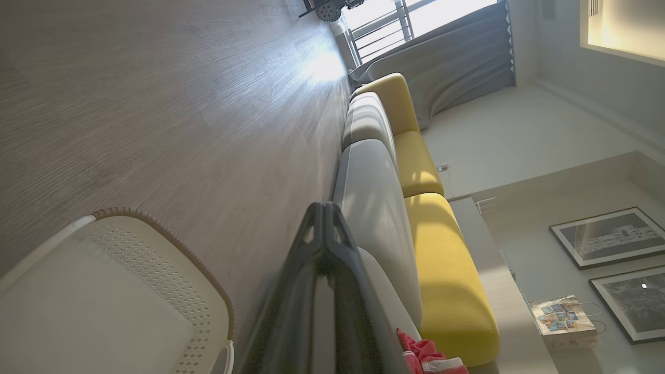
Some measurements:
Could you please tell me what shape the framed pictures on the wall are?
The framed pictures are rectangular.
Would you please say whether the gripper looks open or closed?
It looks closed.
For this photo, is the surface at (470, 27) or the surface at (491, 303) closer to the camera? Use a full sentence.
Of the surface at (470, 27) and the surface at (491, 303), the shallower in depth is the surface at (491, 303).
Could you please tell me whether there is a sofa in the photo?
Yes, there is.
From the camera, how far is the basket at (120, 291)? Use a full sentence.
Measured from the camera, the basket at (120, 291) is 1.2 feet away.
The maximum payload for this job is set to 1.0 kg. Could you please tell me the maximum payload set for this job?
The maximum payload is set to 1.0 kg.
